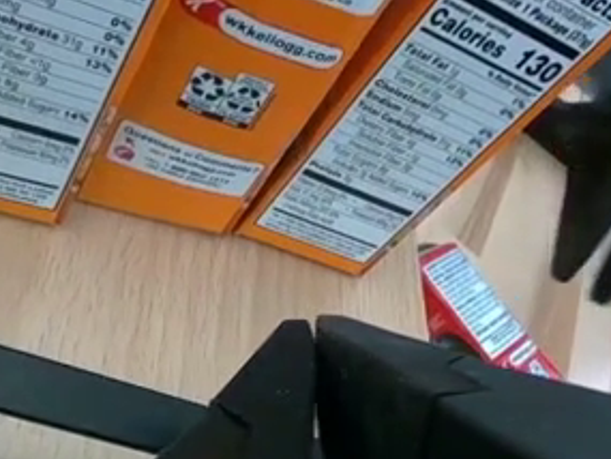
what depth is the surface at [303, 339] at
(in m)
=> about 0.093 meters
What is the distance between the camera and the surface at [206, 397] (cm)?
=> about 16.7 centimeters
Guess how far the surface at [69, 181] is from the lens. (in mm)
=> about 156 millimeters
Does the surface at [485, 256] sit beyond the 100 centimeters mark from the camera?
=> no
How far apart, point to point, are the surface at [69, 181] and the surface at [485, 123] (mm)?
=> about 98 millimeters
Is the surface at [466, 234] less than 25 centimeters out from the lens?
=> no
